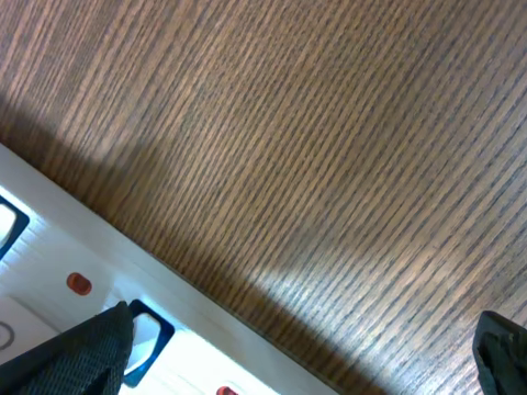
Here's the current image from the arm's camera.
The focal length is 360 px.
**Question:** Right or left: which way to slide the gripper toward the switch seen at x=147, y=327? Tell me briefly.
**Answer:** I'm going with left.

**Question:** How far is the switch seen at x=147, y=327 from where the picture was taken? (Unit: cm) Tell me briefly.
**Answer:** I'd say 10.0 centimeters.

